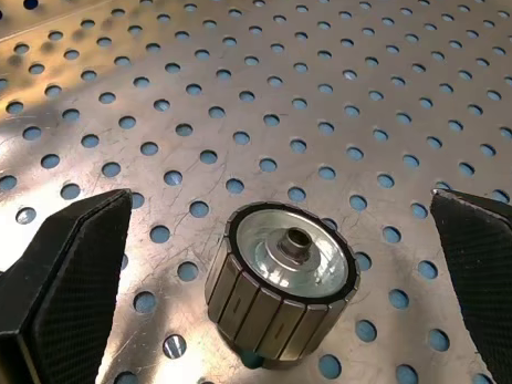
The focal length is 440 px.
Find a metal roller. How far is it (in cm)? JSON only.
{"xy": [283, 276], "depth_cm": 10.2}
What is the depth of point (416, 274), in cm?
13.9
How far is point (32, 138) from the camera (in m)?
0.16
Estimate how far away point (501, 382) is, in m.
0.07
